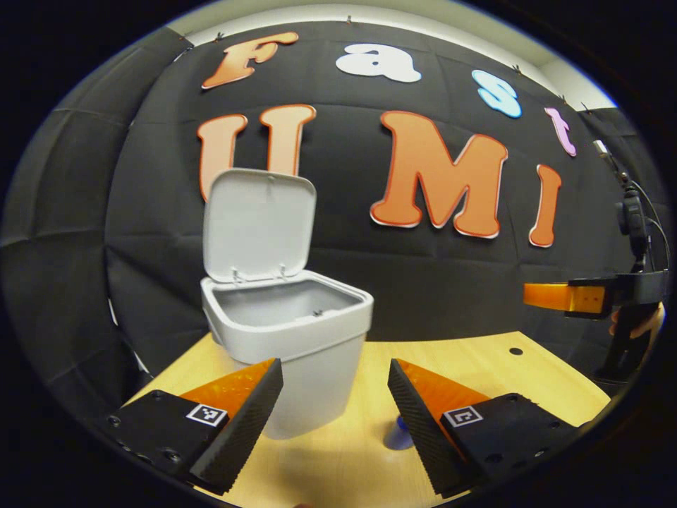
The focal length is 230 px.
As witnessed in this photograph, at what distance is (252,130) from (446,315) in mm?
788

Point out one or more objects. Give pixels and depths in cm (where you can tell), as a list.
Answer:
- bin (297, 331): 21.8 cm
- desk (519, 374)

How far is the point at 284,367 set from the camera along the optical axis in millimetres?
216

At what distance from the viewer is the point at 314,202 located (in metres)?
0.441

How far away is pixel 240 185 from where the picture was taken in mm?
328

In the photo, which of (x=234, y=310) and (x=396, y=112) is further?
(x=396, y=112)

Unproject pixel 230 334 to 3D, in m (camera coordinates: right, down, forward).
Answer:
(-0.109, 0.092, 0.193)

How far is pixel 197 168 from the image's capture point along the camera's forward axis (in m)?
0.499

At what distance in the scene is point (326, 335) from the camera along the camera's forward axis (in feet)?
0.811

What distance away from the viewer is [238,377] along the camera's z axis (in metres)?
0.104

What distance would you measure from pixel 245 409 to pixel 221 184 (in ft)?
1.118

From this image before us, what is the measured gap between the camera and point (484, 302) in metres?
0.564

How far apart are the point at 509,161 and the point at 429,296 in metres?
0.497

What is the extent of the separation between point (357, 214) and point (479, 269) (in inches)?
15.03

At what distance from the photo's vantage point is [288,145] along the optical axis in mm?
454

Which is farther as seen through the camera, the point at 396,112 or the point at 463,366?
the point at 463,366

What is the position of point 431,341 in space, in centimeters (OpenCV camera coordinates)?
(29.2, 31.1, 60.8)
